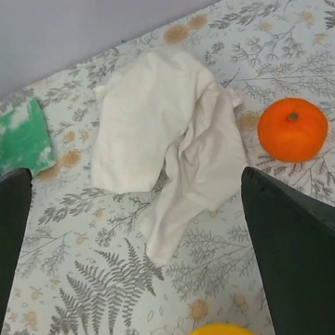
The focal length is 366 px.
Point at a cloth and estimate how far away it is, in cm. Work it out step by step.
Position in the image: (165, 139)
Edge pixels: (104, 84), (220, 204)
Apparent size = sqrt((220 - 104)^2 + (204 - 84)^2) = 167 px
Physical size: about 21.5 cm
Depth = focal length * physical size / apparent size = 366 * 21.5 / 167 = 47.1 cm
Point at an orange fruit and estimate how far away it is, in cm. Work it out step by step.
Position in the image: (292, 129)
Edge pixels: (257, 130), (327, 130)
Apparent size = 327 - 257 = 70 px
Physical size: about 7.4 cm
Depth = focal length * physical size / apparent size = 366 * 7.4 / 70 = 38.7 cm
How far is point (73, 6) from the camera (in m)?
0.538
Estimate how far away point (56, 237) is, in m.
0.490
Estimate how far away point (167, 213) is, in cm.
44.3
